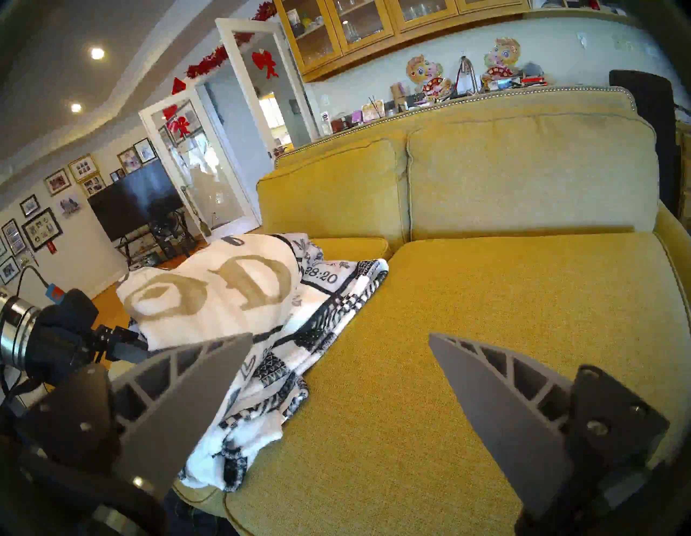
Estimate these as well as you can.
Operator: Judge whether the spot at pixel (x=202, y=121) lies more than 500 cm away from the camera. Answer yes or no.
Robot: No.
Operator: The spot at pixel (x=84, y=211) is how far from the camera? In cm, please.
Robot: ~351.2 cm.
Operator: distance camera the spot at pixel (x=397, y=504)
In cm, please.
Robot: ~20.7 cm.
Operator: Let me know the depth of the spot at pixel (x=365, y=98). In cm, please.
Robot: ~216.0 cm.
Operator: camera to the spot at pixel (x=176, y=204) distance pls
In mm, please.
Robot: ~3833 mm.
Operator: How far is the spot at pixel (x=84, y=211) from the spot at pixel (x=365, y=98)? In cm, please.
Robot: ~458.1 cm.
